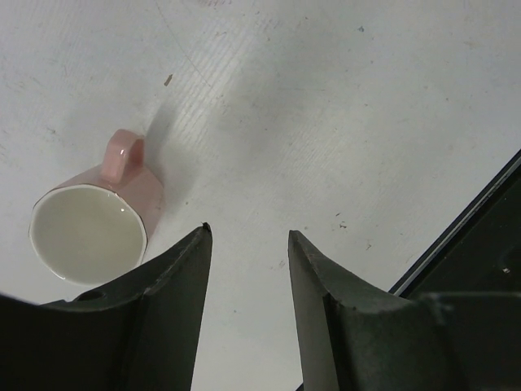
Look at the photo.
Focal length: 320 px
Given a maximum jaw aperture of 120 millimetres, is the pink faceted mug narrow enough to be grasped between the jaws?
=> yes
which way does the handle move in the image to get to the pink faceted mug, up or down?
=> down
